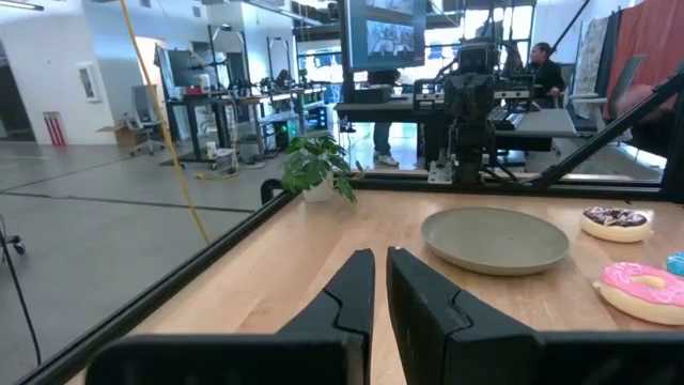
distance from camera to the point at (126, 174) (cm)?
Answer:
382.8 centimetres
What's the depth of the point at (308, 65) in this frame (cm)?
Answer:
443.5 centimetres
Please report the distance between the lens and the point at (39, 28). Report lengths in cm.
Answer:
420.9 centimetres
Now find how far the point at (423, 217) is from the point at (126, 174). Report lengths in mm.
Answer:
4128 millimetres
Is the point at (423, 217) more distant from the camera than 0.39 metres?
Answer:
yes
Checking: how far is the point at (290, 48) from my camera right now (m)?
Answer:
4.566 metres
